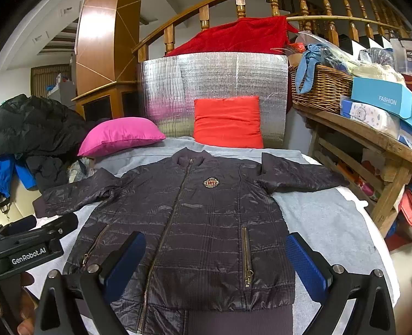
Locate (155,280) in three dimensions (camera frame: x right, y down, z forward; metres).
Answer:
(-0.089, 0.188, 0.230)

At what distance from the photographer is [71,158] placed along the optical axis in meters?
0.64

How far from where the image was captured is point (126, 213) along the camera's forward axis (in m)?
0.41

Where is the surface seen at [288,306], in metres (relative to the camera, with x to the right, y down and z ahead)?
(0.125, 0.210, 0.167)

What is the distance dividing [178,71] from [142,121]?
0.48m

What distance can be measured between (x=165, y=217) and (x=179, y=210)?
0.132ft

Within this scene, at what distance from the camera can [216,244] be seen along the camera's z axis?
303 mm

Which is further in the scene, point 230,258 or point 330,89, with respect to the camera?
point 330,89

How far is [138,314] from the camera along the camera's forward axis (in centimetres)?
17.5

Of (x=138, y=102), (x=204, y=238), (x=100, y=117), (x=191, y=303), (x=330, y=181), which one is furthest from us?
(x=138, y=102)

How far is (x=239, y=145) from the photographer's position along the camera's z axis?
89.1 centimetres

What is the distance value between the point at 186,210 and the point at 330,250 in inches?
14.08

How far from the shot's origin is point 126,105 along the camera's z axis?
1011 millimetres

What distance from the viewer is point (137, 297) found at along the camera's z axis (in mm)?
199

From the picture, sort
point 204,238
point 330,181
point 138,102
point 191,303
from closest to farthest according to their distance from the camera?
1. point 191,303
2. point 204,238
3. point 330,181
4. point 138,102

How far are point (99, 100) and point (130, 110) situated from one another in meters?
0.26

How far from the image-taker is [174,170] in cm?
61.5

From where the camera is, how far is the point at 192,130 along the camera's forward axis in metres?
1.17

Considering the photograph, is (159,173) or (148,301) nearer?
(148,301)

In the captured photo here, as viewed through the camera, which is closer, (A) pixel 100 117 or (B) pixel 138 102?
(A) pixel 100 117

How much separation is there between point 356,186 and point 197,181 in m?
0.80

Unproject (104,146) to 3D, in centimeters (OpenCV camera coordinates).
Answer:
(-43.6, -9.7, 63.4)

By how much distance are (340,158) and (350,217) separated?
70.7 cm
